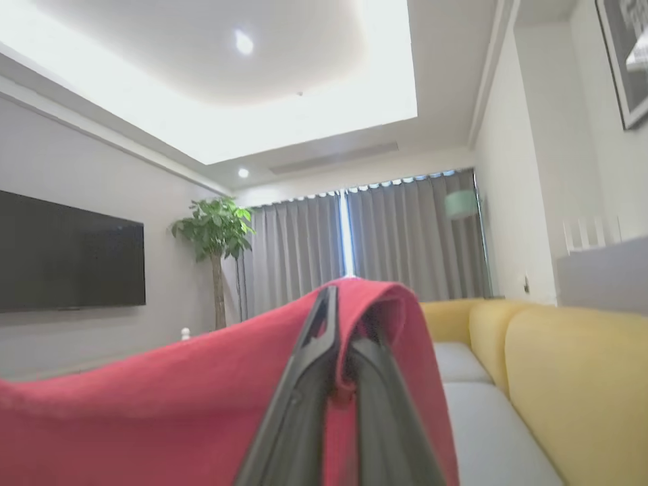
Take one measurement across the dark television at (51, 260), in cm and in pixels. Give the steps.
Actual span ≈ 70.6 cm
Edges: (51, 202), (51, 310)
Span in the image = 310 - 202 = 108 px
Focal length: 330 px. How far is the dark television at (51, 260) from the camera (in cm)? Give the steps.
Distance from the camera = focal length * actual span / span in the image = 330 * 70.6 / 108 = 215.7 cm
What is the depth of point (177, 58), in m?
2.175
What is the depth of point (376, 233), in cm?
378.8
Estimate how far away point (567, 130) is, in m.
1.645
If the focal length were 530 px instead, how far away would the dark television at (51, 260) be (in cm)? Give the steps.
Distance from the camera = focal length * actual span / span in the image = 530 * 70.6 / 108 = 346.5 cm
